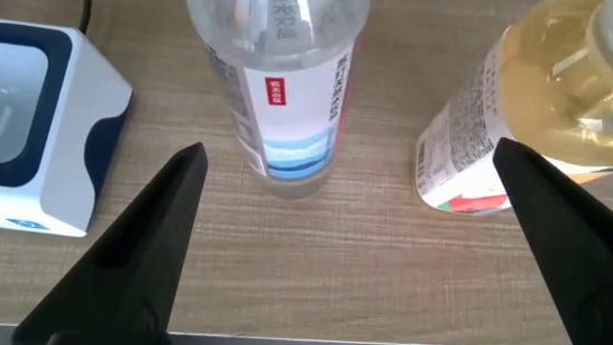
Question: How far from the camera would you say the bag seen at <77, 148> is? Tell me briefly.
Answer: I'd need a view that shows the bag, and this one doesn't.

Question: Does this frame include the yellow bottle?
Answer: yep

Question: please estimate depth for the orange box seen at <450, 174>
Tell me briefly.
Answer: I can't answer that: there isn't an orange box in the photo.

